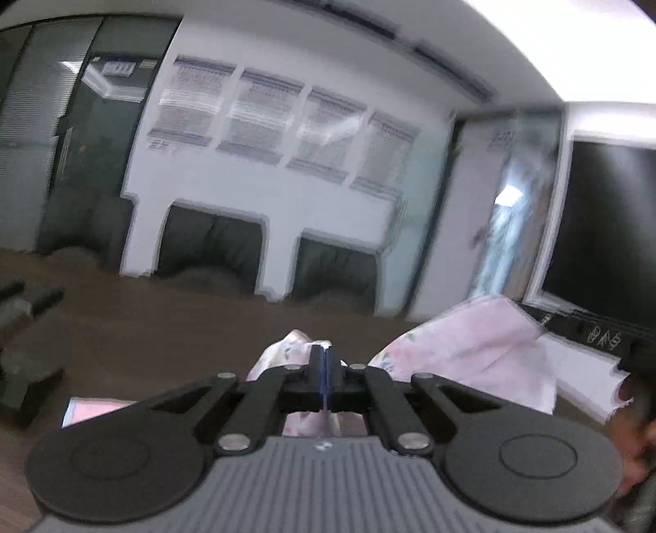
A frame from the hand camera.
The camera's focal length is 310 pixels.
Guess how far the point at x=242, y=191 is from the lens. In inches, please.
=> 111.1
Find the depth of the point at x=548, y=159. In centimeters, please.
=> 232.5
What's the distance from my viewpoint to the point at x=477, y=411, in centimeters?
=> 7.7
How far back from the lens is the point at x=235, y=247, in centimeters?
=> 137.0
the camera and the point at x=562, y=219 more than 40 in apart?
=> yes
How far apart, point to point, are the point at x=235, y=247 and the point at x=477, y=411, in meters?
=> 1.384
